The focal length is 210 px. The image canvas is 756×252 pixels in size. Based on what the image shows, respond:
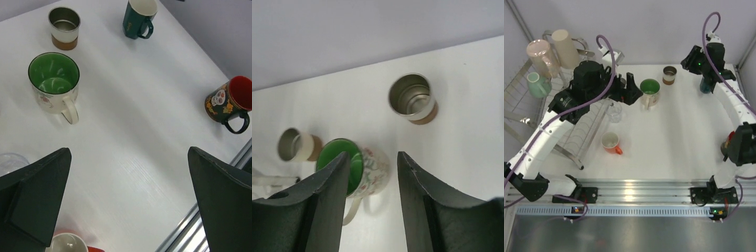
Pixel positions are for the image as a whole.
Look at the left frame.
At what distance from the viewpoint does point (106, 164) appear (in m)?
0.504

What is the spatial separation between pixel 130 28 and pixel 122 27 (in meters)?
0.061

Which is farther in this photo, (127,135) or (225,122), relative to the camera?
(225,122)

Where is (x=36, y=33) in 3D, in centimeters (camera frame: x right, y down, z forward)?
(-24.8, -25.5, 56.5)

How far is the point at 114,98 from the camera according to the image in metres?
0.567

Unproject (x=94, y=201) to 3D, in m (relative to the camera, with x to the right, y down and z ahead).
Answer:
(-0.073, 0.173, 0.471)

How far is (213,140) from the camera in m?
0.611

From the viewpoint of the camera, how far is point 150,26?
0.565 m

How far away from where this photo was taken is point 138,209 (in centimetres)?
49.1

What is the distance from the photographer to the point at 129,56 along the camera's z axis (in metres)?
0.624

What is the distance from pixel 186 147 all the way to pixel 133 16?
0.392 metres

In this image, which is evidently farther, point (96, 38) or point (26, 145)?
point (96, 38)

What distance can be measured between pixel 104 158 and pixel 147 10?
1.388 feet

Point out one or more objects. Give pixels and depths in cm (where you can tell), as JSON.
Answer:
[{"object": "brown-banded cup", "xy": [64, 26], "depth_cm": 55.0}, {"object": "dark teal mug", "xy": [139, 15], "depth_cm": 54.9}, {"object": "green-inside mug", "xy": [54, 79], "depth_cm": 49.9}, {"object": "clear glass", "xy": [0, 166]}, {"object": "orange-handled cup", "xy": [69, 244], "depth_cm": 36.3}, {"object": "red-inside mug", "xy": [231, 102], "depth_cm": 54.3}]

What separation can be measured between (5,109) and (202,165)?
1.622 feet

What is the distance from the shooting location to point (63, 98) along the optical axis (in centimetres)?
42.9

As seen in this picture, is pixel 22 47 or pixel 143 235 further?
pixel 22 47

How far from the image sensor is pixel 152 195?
0.510 m
